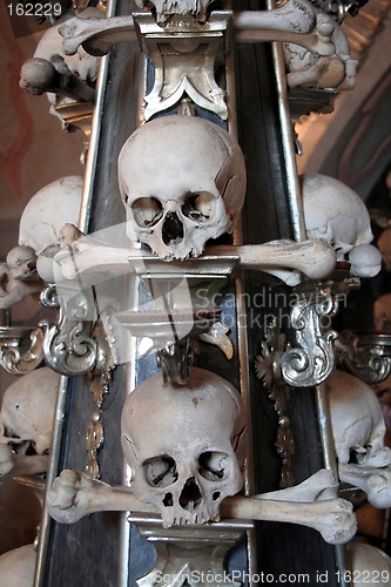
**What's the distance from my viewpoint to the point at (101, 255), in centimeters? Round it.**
160

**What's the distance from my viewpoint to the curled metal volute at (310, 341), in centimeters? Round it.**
179

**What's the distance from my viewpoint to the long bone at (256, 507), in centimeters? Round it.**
158

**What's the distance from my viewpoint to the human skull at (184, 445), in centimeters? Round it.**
151

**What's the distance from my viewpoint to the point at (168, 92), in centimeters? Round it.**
180

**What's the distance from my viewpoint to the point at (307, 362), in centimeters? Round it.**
175

